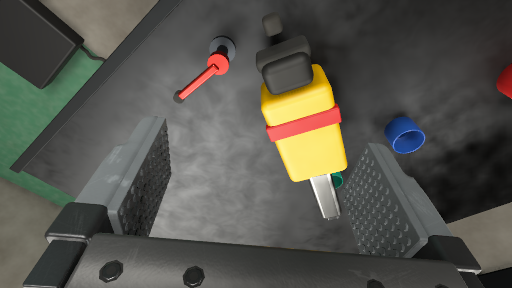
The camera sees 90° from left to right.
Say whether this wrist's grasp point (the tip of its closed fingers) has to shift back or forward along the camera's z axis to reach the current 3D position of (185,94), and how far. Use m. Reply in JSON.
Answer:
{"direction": "forward", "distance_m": 0.331}

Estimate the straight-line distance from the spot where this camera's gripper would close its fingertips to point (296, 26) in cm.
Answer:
41.4

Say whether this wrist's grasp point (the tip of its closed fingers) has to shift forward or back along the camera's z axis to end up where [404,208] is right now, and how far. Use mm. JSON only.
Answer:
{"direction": "back", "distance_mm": 38}

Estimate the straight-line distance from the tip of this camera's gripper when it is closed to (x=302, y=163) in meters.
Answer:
0.418

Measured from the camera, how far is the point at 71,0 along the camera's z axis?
112.7cm

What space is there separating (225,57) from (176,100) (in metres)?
0.123

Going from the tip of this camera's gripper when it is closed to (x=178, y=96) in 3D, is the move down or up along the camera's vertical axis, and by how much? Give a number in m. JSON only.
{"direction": "up", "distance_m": 0.095}

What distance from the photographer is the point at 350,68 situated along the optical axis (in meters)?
0.521

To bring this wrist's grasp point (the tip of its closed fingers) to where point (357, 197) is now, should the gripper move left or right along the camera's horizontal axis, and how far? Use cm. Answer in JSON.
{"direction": "right", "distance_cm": 4.6}

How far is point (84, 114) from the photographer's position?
1.946ft

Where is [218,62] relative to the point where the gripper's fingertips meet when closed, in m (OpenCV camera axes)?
(-0.067, -0.146, 0.300)

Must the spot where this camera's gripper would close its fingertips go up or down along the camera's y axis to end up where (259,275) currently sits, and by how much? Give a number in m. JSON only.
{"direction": "down", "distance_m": 0.023}

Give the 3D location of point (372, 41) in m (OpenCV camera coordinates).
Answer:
(0.223, -0.196, 0.488)

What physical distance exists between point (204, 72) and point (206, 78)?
0.036 feet

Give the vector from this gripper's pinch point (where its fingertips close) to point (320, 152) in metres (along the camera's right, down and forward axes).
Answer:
(0.127, 0.009, 0.387)

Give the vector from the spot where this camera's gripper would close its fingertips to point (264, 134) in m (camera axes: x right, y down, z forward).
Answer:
(0.017, -0.031, 0.496)

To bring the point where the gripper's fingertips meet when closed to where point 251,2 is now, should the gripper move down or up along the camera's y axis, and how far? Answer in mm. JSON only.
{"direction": "up", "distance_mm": 256}

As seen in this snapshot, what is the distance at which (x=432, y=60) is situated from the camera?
510 mm

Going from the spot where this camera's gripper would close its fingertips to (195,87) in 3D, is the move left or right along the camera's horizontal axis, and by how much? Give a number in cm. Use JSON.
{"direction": "left", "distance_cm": 11.2}
